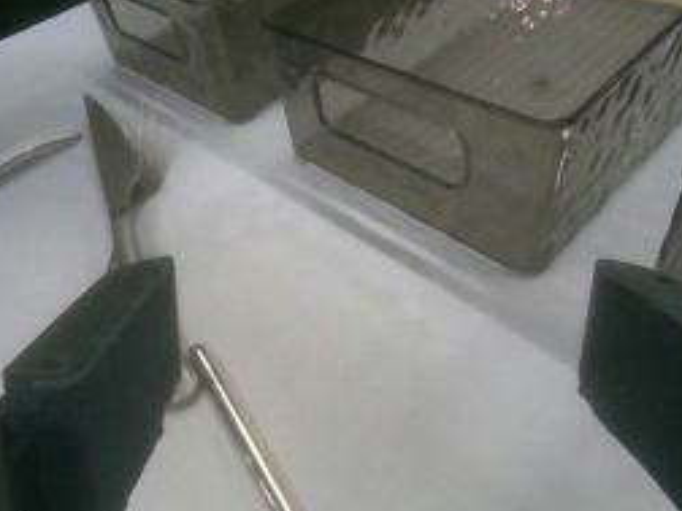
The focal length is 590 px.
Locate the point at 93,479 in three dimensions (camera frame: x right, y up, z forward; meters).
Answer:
(-0.029, -0.026, 0.068)

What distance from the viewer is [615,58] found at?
1.134 feet

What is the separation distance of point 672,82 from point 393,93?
12.6cm

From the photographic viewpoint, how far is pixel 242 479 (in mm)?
199

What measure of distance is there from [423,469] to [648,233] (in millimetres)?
143

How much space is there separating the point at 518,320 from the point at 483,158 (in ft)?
0.213

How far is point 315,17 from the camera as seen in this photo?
0.289 metres

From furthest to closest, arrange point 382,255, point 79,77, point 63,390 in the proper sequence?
point 79,77, point 382,255, point 63,390

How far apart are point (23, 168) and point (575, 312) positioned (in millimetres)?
312

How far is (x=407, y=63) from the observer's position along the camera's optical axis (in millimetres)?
358

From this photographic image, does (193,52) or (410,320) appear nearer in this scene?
(410,320)

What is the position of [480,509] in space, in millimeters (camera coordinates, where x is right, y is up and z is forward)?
(43, -79, 184)

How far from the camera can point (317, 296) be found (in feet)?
0.825

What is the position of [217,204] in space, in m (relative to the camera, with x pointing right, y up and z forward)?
(-0.063, 0.027, 0.301)

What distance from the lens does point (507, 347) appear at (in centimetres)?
22.3

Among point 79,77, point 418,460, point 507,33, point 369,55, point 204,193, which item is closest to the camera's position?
point 418,460

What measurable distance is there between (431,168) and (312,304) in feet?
0.308

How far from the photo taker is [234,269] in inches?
10.55

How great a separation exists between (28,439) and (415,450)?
15.5 cm

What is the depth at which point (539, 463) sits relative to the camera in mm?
192

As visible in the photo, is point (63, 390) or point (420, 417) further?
point (420, 417)

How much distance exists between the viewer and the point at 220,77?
32.9 cm

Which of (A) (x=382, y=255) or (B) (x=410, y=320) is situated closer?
(B) (x=410, y=320)
